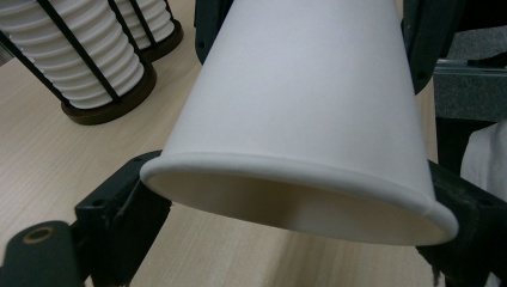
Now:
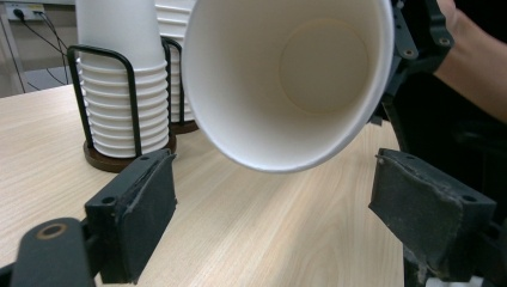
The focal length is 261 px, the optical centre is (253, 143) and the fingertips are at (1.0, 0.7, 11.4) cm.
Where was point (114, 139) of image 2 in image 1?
[82, 89]
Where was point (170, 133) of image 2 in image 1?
[143, 62]
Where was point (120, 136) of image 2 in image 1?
[85, 84]
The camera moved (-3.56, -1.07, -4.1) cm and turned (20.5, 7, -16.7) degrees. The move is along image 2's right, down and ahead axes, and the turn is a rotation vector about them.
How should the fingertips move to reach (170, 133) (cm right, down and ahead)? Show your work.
Match in image 1: (143, 62)
Lens distortion: small
Corrected for the turn = (143, 62) rotated by (-20.5, -7, 16.7) degrees = (127, 123)
Parallax in x = 127 - 170 = -43 px
Pixels from centre = 127 - 253 = -126 px
Depth = (focal length × move right - pixels from centre × move ahead) / parallax = (261 × (-3.56) - (-126) × (-4.1)) / (-43) = (-929.16 - 516.6) / (-43) = -1445.76 / (-43) = 33.6 cm
Right of the camera = (x - centre x) × depth / focal length = (170 - 253) × 33.6 / 261 = -10.7 cm
Down from the camera = (y - centre y) × depth / focal length = (133 - 143) × 33.6 / 261 = -1.3 cm
Offset = (right, down, depth) - fingertips = (-10.7, -1.3, 33.6) - (1.0, 0.7, 11.4) = (-11.7, -2.0, 22.2) cm
Would the fingertips close on that exact spot? no
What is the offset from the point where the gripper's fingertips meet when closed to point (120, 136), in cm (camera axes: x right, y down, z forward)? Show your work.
Match in image 1: (85, 84)
Lens distortion: small
Corrected for the turn = (85, 84) rotated by (-20.5, -7, 16.7) degrees = (58, 124)
Parallax in x = 58 - 120 = -62 px
Pixels from centre = 58 - 253 = -195 px
Depth = (focal length × move right - pixels from centre × move ahead) / parallax = (261 × (-3.56) - (-195) × (-4.1)) / (-62) = (-929.16 - 799.5) / (-62) = -1728.66 / (-62) = 27.9 cm
Right of the camera ≈ -14.4 cm
Down from the camera ≈ -0.8 cm
Offset = (right, down, depth) - fingertips = (-14.4, -0.8, 27.9) - (1.0, 0.7, 11.4) = (-15.4, -1.5, 16.5) cm
Would the fingertips close on that exact spot? no
